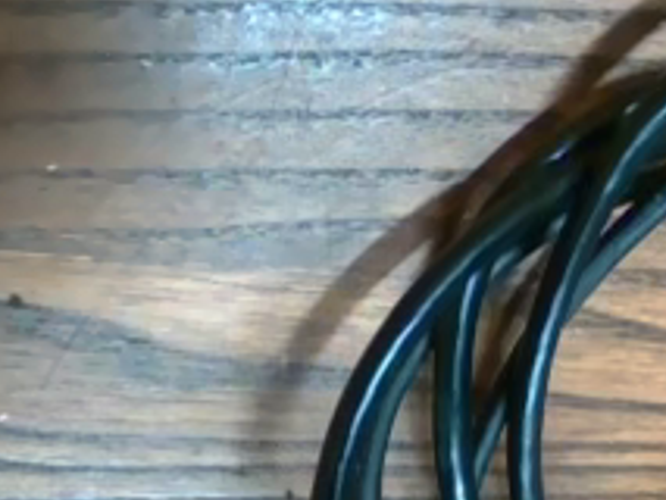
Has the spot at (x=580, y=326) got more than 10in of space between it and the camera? nope
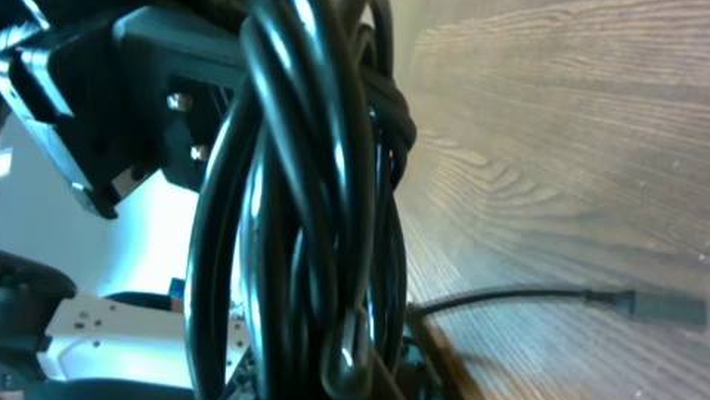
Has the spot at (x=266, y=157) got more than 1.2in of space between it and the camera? yep
